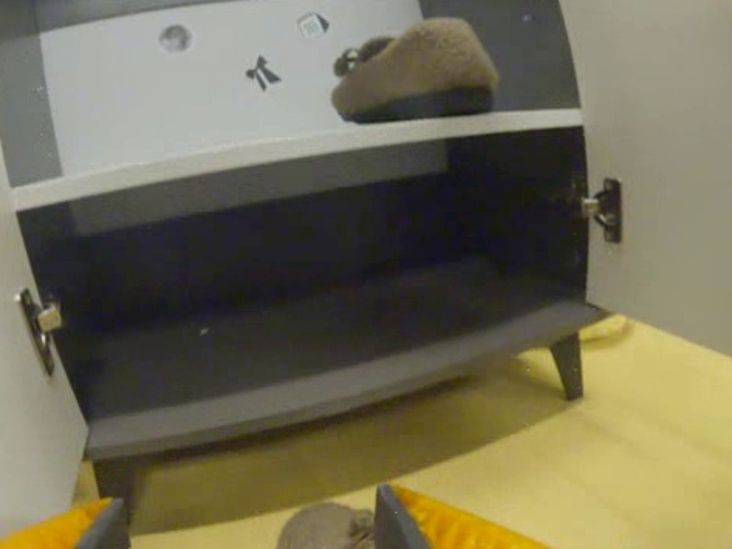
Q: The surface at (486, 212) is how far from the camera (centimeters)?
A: 54.8 cm
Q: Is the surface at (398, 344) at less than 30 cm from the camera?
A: No
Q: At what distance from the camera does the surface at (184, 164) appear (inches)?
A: 11.0 in
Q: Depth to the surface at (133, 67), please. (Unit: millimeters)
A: 471 mm
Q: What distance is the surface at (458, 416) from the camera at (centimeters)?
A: 47.2 cm
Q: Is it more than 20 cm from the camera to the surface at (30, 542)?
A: No
